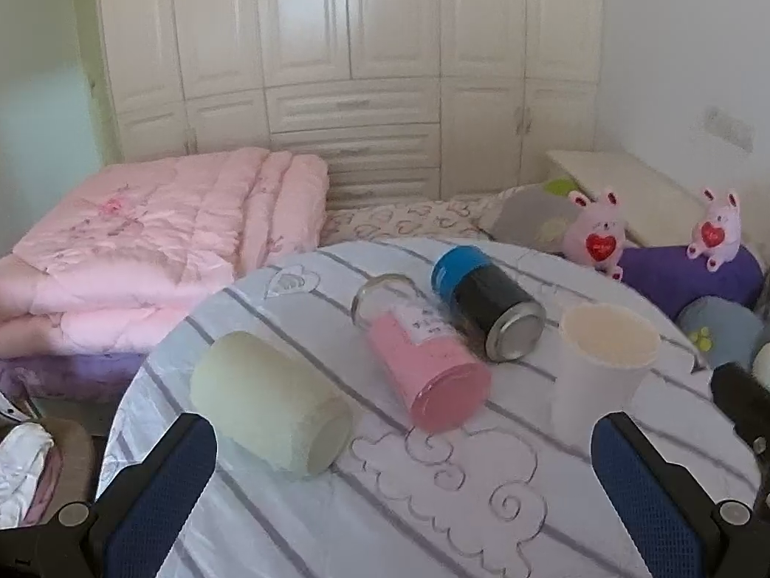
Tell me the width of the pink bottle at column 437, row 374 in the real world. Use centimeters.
6.1 cm

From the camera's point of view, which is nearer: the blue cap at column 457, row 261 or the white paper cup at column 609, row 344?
The white paper cup

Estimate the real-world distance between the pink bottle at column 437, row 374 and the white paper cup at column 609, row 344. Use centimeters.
12.2 cm

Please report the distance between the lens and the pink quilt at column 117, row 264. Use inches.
34.7 in

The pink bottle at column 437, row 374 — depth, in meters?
0.312 m

